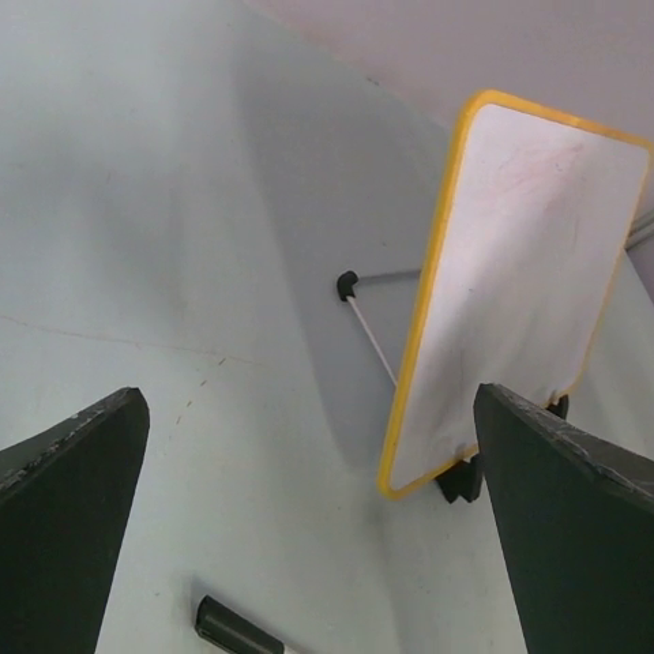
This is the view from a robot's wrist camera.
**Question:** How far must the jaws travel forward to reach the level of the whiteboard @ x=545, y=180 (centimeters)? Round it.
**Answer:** Around 19 centimeters to go.

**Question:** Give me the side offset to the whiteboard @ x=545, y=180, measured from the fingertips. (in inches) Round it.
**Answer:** Something like 5 inches to the right.

